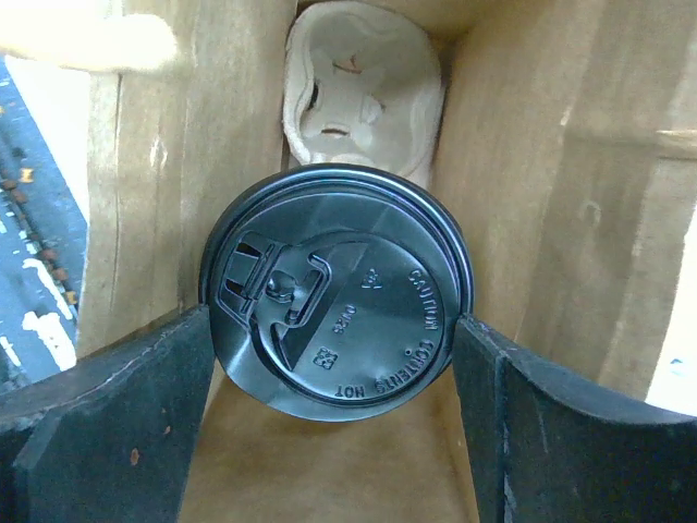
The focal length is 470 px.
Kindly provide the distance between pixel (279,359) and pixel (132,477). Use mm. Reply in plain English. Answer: roughly 57 millimeters
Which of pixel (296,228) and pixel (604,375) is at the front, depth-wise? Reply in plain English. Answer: Pixel (604,375) sits closer.
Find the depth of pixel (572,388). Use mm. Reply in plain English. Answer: Somewhere near 81 millimeters.
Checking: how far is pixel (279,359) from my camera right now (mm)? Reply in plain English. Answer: That's 144 millimeters.
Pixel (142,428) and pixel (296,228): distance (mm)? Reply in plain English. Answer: The distance is about 65 millimeters.
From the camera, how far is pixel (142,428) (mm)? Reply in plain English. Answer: 96 millimeters.
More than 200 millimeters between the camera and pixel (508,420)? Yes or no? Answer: No
